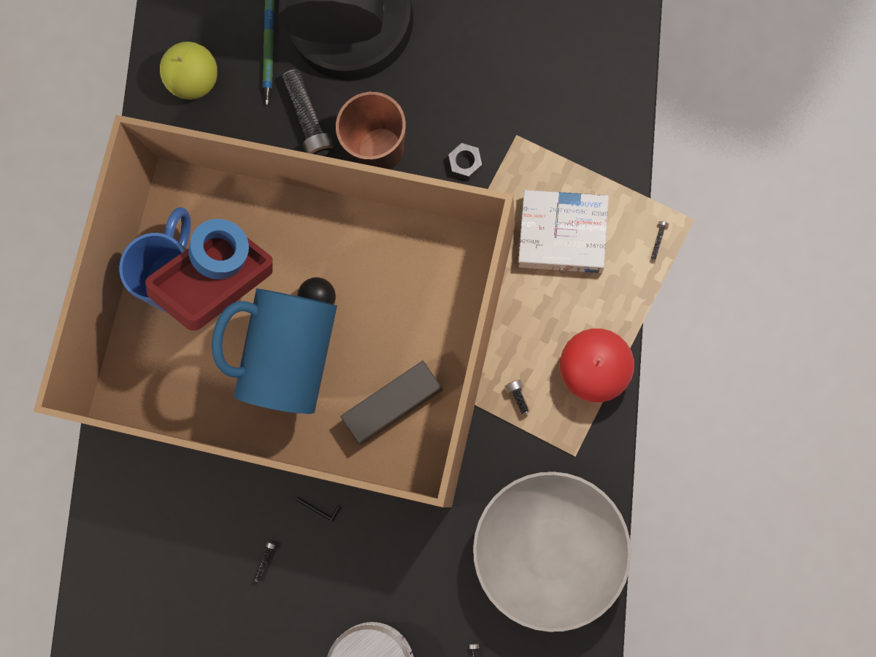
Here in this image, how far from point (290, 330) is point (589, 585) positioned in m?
0.385

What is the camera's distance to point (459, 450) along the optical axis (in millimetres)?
1093

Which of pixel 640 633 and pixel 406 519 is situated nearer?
pixel 406 519

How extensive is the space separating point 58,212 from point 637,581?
3.635 feet

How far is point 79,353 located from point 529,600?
1.676 ft

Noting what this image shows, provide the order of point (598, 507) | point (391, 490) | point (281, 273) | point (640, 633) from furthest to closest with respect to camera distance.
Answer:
1. point (640, 633)
2. point (281, 273)
3. point (598, 507)
4. point (391, 490)

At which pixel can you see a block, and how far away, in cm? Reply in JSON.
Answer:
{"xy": [391, 403], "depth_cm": 114.7}

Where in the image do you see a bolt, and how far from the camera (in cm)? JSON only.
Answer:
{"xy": [307, 116], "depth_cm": 121.0}

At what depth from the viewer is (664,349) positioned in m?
1.779

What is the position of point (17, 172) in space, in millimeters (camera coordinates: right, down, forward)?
(-705, -261, 1911)

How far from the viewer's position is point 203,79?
47.48 inches

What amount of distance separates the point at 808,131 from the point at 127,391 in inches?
45.95

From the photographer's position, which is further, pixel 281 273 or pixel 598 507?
pixel 281 273

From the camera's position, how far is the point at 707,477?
1.744m

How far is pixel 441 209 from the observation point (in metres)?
1.174

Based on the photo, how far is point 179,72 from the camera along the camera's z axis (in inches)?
47.12

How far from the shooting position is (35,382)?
1852mm

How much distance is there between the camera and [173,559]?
117.2 cm

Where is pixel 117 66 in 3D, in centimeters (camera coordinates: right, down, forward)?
(-54.1, -44.2, 192.6)
